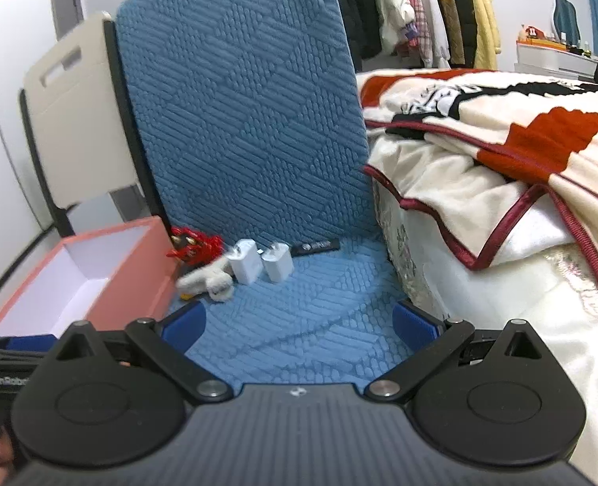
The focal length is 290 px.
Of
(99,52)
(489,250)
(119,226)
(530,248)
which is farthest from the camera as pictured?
(119,226)

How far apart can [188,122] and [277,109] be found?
0.140 m

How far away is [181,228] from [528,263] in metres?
0.451

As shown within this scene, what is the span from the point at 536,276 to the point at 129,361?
22.3 cm

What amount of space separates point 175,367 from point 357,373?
263 mm

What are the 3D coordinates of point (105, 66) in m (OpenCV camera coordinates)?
(-0.324, -0.289, 0.341)

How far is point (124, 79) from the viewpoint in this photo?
13.98 inches

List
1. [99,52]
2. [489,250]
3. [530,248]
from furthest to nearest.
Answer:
[99,52]
[489,250]
[530,248]

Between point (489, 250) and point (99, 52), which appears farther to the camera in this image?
point (99, 52)

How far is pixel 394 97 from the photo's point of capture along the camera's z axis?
1.501ft

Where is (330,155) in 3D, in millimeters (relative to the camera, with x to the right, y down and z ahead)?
(47, -130, 422)

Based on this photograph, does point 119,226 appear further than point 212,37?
Yes

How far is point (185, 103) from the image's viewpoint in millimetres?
386

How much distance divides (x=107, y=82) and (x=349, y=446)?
1.782 ft

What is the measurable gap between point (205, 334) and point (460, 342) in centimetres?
36.2

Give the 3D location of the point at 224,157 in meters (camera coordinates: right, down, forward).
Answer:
(-0.115, -0.130, 0.428)

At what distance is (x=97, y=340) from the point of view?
66 mm

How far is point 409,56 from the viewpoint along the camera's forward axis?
1.335 meters

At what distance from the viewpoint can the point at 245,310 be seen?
0.402 metres

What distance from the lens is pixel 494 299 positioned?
0.551 ft

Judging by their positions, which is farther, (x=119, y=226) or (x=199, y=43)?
(x=119, y=226)

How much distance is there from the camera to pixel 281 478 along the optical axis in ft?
0.116

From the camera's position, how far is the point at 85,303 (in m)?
0.482
